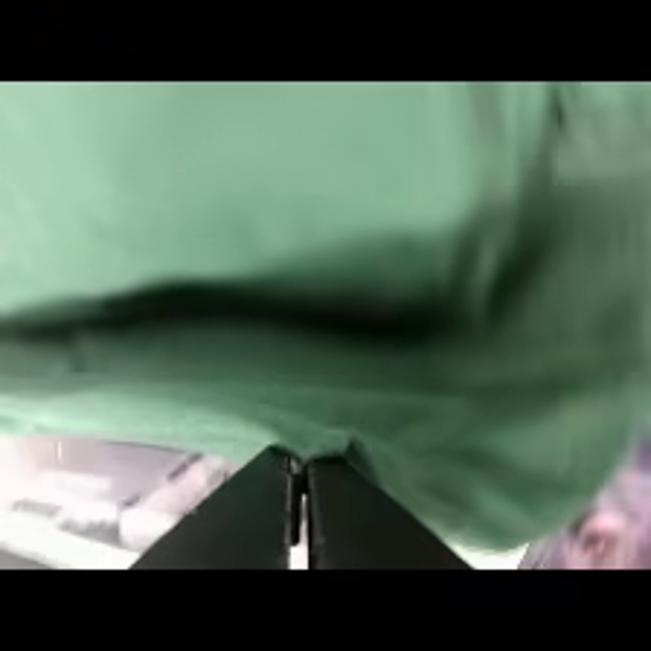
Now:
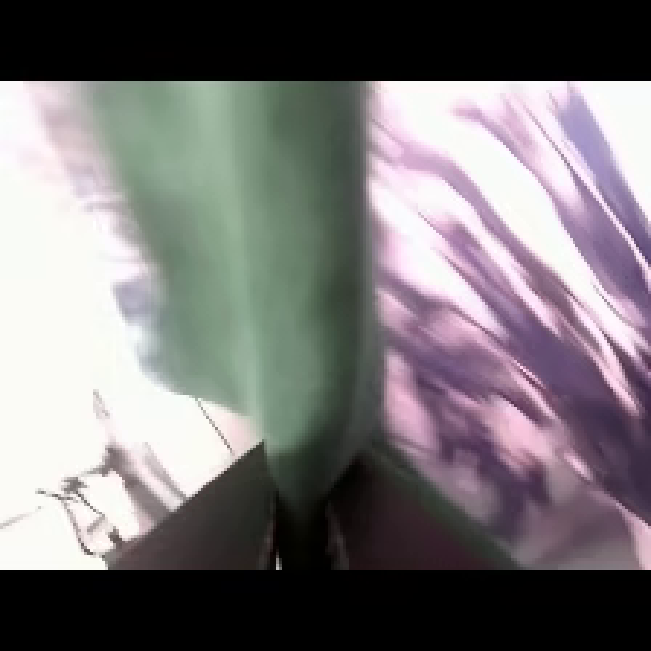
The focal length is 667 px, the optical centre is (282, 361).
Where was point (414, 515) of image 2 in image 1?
on the gripper
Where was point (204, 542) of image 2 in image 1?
on the gripper
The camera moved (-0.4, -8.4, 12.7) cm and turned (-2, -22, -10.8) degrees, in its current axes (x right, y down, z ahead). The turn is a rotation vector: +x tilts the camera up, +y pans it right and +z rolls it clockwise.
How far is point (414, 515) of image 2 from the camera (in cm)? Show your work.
In image 1: it moves with the camera, so can't triangulate
Estimated depth ≈ 11.9 cm
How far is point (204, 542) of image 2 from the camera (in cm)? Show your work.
In image 1: it moves with the camera, so can't triangulate
Estimated depth ≈ 10.5 cm
